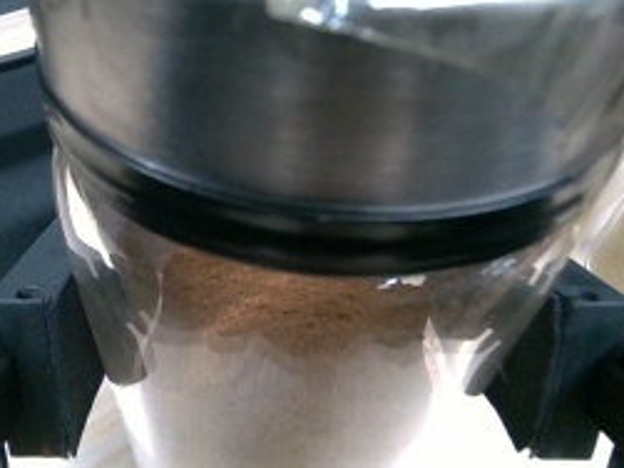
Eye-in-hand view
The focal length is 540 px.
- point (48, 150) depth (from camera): 0.268 metres
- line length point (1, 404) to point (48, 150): 0.234 metres
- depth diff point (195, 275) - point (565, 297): -0.020 metres
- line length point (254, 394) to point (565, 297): 0.044 metres
